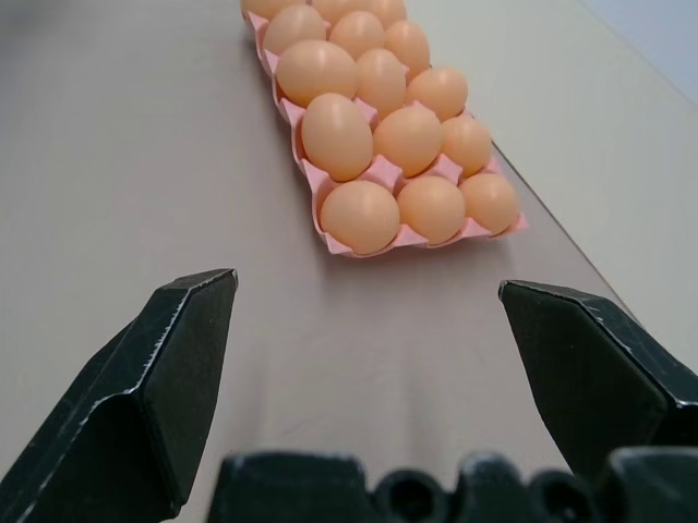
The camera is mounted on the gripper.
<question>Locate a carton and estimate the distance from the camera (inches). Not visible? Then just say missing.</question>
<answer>328,243, 8.4 in</answer>
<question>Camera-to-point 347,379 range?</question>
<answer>approximately 7.9 in</answer>
